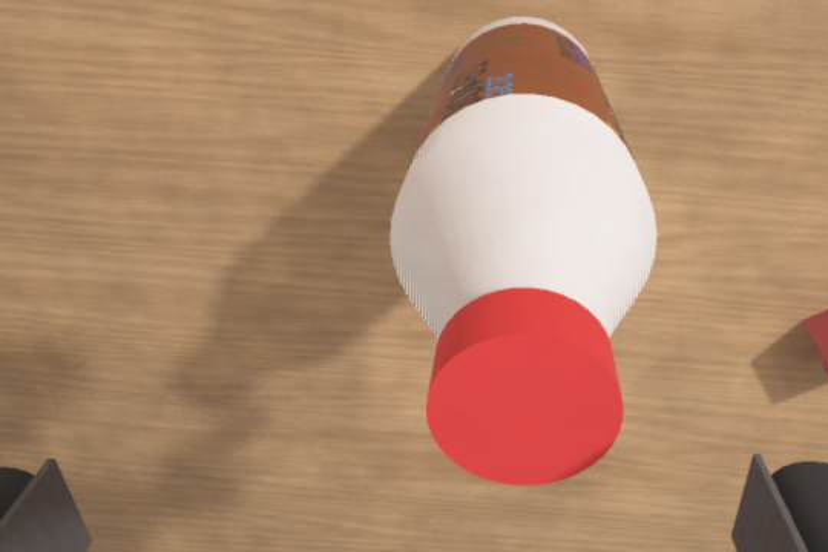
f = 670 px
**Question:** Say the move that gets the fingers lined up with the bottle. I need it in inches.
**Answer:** 0.7 to the right and 0.6 up

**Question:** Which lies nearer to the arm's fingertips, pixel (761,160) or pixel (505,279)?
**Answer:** pixel (505,279)

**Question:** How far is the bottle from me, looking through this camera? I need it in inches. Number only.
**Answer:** 4.6

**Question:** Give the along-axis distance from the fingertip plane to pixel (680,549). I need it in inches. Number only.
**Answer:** 7.6

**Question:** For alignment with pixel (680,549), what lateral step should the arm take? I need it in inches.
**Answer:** 4.8 to the right

